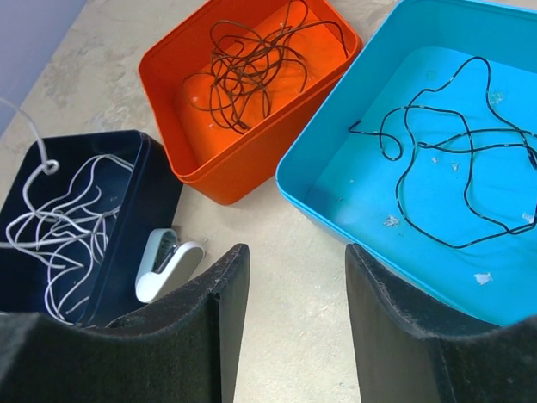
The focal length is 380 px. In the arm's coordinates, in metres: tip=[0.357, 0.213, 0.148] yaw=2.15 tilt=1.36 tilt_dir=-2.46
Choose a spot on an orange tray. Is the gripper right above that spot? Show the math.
Orange tray: pixel (224, 161)
Going straight down, the gripper lands at: (376, 309)
Error right in the image ≈ -0.099 m
Error up in the image ≈ 0.113 m
Image right, in the arm's axes = (cos(yaw), sin(yaw)) = (cos(2.15), sin(2.15)) = (-0.547, 0.837)
Image up, in the arm's axes = (-sin(yaw), cos(yaw)) = (-0.837, -0.547)
Move = error right × image right + error up × image up = -0.099 × (-0.547, 0.837) + 0.113 × (-0.837, -0.547) = (-0.040, -0.145) m
Goal = tip + move = (0.357, 0.213) + (-0.040, -0.145) = (0.317, 0.068) m
Length of the move = √((-0.040)² + (-0.145)²) = 0.150 m
Lined up (within 0.02 m)? 0.150 ≥ 0.02, so no
